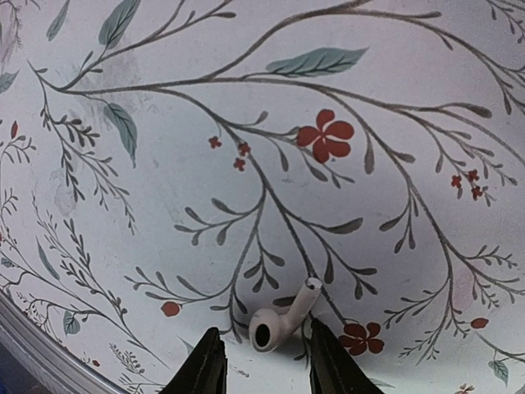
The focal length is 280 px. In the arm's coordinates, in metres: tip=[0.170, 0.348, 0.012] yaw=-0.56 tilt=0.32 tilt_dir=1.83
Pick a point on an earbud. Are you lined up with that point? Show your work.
Earbud: at (271, 328)
Where the gripper would land: (267, 338)
Gap right in the picture ≈ 0.002 m
Gap up in the picture ≈ 0.007 m
Picture right, in the arm's axes = (cos(yaw), sin(yaw)) = (cos(-0.56), sin(-0.56)) = (0.847, -0.531)
Picture up, in the arm's axes = (-sin(yaw), cos(yaw)) = (0.531, 0.847)
Move = gap right × picture right + gap up × picture up = 0.002 × (0.847, -0.531) + 0.007 × (0.531, 0.847) = (0.005, 0.005) m
Target = tip + move = (0.170, 0.348) + (0.005, 0.005) = (0.175, 0.353) m
Length of the move = √(0.005² + 0.005²) = 0.007 m
Lined up (within 0.02 m)? 0.007 < 0.02, so yes
